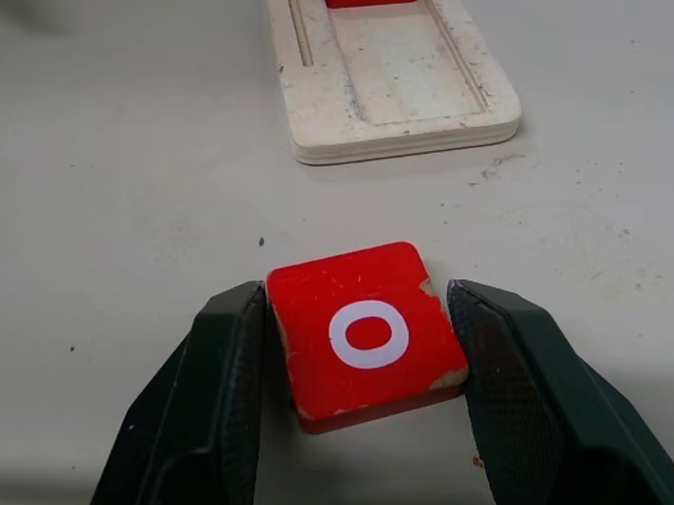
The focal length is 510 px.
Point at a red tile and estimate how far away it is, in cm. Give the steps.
Location: (365, 331)
Opposite edges: (349, 253), (388, 415)
Apparent span = √((388 - 349)² + (415 - 253)²) = 167 px
Actual span ≈ 3.2 cm
Distance from the camera = focal length × actual span / apparent span = 510 × 3.2 / 167 = 9.8 cm
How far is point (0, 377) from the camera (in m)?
0.093
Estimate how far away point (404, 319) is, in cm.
9.6
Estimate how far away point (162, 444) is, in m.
0.062
